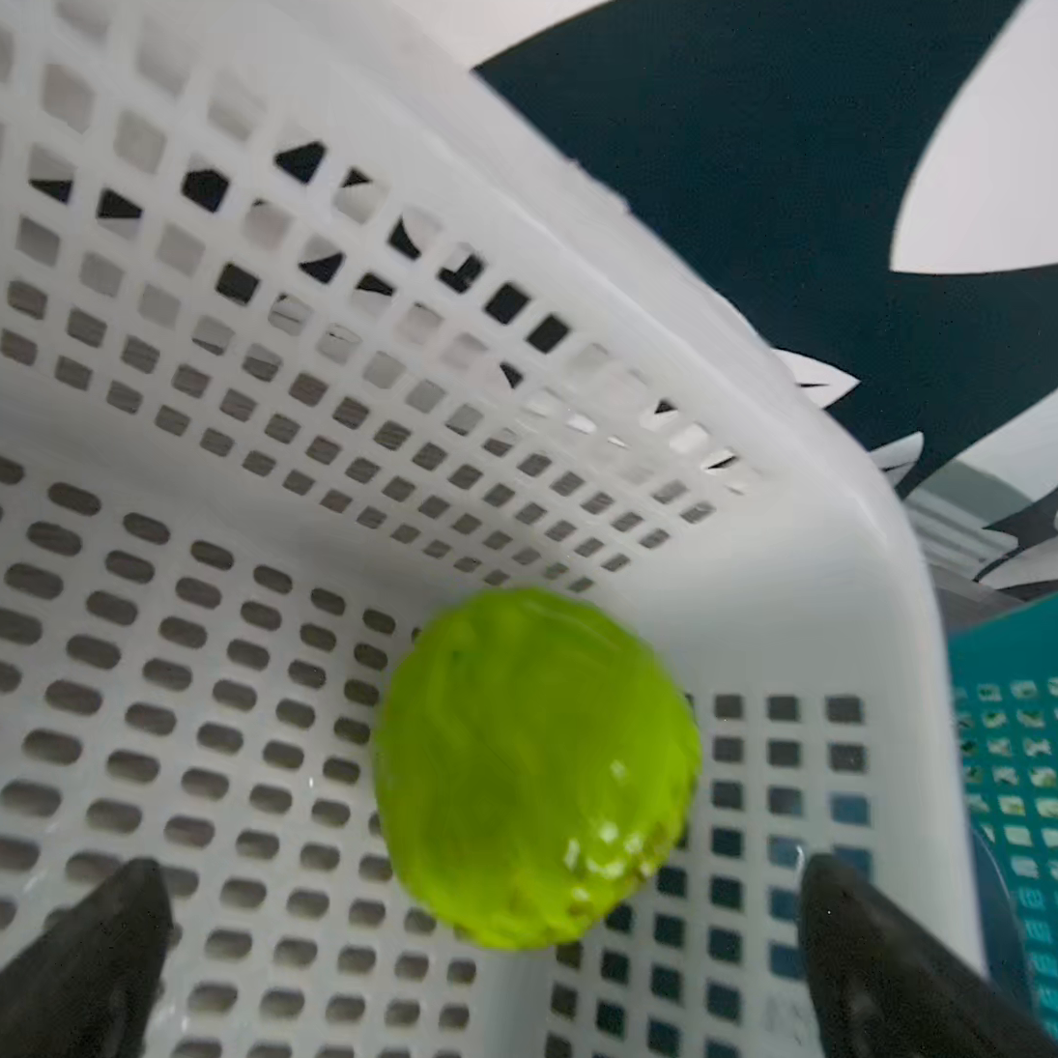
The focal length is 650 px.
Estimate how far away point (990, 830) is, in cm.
26.1
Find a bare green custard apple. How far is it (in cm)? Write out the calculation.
Pixel: (533, 733)
Endpoints: (394, 676), (660, 864)
Apparent span = √((660 − 394)² + (864 − 676)²) = 326 px
Real span ≈ 6.7 cm
Distance from the camera = focal length × real span / apparent span = 650 × 6.7 / 326 = 13.4 cm
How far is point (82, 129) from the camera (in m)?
0.102
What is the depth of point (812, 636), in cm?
15.7
